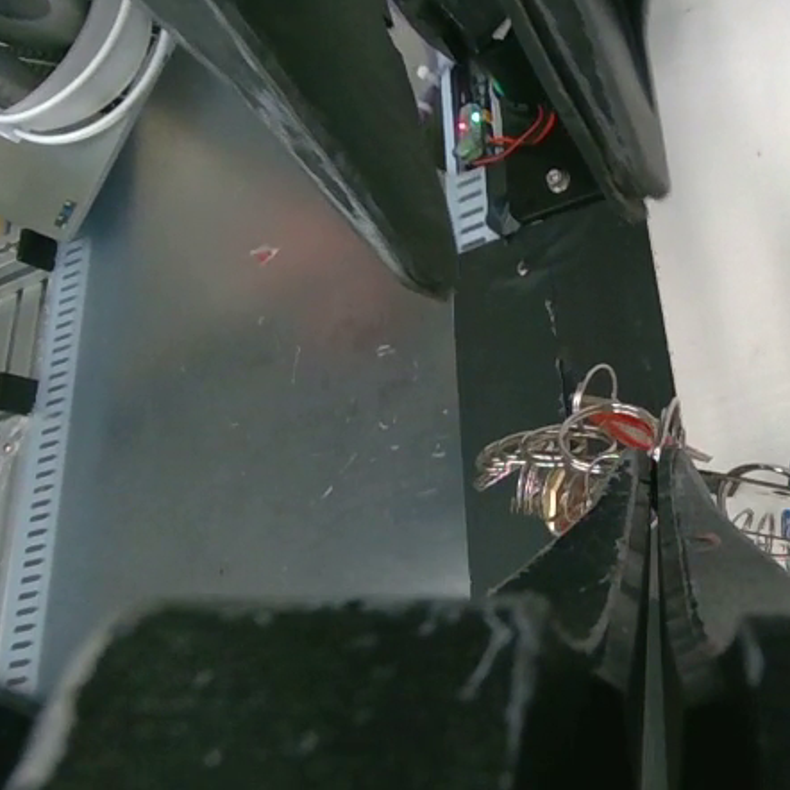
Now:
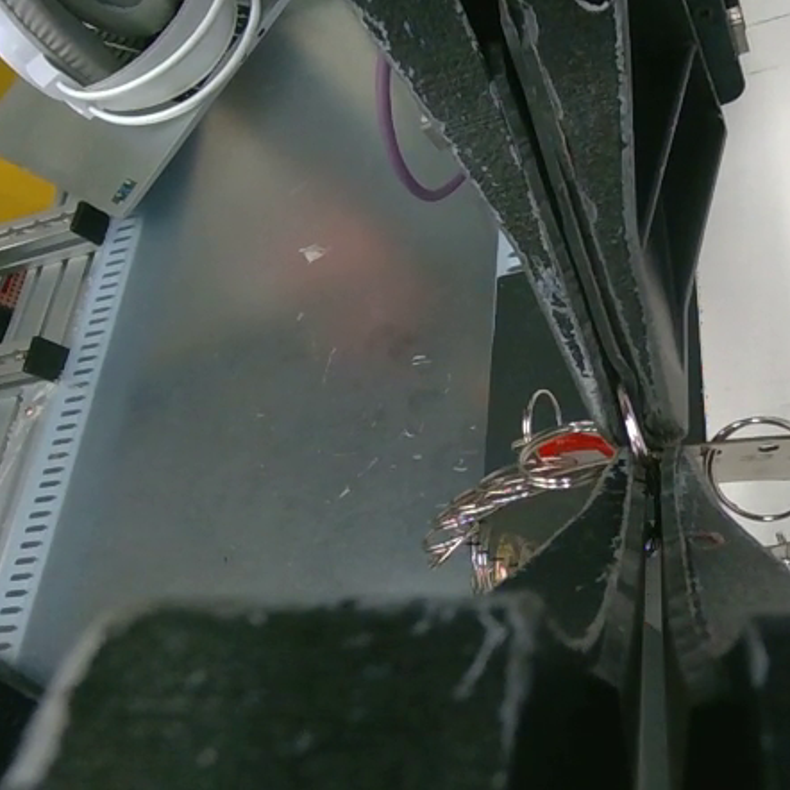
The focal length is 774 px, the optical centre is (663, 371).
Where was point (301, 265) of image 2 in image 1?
[254, 268]
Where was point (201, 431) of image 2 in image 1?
[179, 447]
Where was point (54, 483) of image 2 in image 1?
[44, 516]
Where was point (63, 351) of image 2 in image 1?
[32, 383]
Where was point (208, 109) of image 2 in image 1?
[138, 117]
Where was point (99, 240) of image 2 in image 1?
[49, 266]
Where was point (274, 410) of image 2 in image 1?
[248, 417]
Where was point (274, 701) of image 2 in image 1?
on the gripper
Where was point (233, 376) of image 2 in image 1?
[203, 388]
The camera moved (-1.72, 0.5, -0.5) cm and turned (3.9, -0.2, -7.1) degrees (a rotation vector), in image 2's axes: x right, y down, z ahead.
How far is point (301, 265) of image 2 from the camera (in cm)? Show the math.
Match in image 1: (254, 268)
Lens distortion: small
Corrected for the turn = (254, 268) rotated by (-3.9, 0.2, 7.1) degrees = (273, 272)
Parallax in x = 273 - 301 = -28 px
Pixels from centre = 273 - 663 = -390 px
Depth = (focal length * move right - pixels from centre * move ahead) / parallax = (774 * (-1.72) - (-390) * (-0.5)) / (-28) = (-1331.28 - 195) / (-28) = -1526.28 / (-28) = 54.5 cm
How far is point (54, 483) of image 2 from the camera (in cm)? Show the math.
Match in image 1: (44, 516)
Lens distortion: too large to triangulate
Depth by eye ~ 53.6 cm
